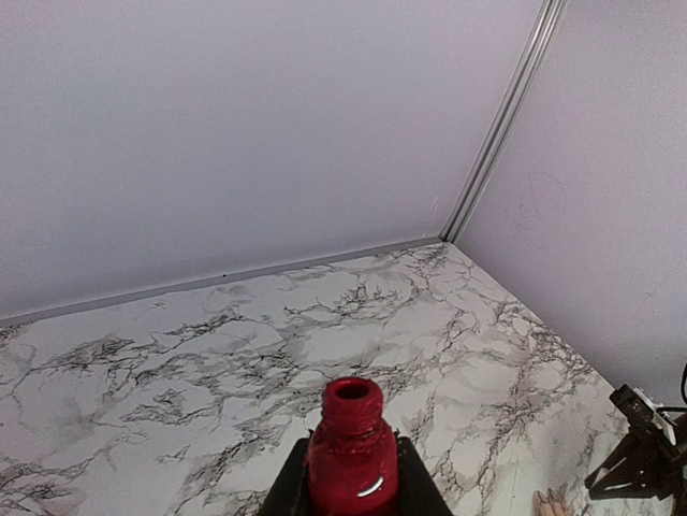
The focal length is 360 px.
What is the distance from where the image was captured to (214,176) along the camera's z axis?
0.417m

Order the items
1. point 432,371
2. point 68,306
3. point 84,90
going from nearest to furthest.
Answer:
1. point 84,90
2. point 68,306
3. point 432,371

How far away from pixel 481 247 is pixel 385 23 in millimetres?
550

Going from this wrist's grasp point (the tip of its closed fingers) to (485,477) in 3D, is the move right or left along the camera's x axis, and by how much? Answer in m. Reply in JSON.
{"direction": "right", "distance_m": 0.153}

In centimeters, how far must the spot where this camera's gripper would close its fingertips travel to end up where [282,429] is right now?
27.8

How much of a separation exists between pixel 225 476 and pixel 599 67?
862mm

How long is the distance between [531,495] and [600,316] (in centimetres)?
43.4

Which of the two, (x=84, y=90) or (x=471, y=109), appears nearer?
(x=84, y=90)

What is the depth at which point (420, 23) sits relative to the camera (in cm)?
44.3

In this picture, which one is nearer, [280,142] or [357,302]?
[280,142]

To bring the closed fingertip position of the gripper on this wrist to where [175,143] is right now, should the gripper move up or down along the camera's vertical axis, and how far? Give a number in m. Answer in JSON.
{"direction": "up", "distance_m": 0.189}

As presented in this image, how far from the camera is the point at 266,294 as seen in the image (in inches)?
19.37

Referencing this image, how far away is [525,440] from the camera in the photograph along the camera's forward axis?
40.3cm

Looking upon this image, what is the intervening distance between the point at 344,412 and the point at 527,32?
802 millimetres

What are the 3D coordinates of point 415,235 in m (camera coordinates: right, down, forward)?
(0.144, -0.064, 0.787)

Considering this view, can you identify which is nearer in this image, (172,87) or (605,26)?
(172,87)

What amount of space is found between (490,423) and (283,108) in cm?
47.7

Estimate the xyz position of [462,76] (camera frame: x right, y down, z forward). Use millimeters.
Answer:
(197, -331, 560)

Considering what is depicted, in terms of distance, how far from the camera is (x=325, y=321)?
0.484 meters

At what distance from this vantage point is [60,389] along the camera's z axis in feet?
0.895

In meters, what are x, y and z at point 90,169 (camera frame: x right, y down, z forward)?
(-0.278, -0.102, 0.311)

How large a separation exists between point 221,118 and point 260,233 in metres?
0.189

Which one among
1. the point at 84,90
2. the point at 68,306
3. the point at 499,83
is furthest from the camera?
the point at 499,83

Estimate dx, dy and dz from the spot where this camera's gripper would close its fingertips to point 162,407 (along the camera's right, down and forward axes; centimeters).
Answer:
(-18.8, 8.9, 21.6)

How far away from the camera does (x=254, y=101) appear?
38.8cm

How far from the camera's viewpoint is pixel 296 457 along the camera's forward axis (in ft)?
0.245

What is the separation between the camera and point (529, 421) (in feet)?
1.417
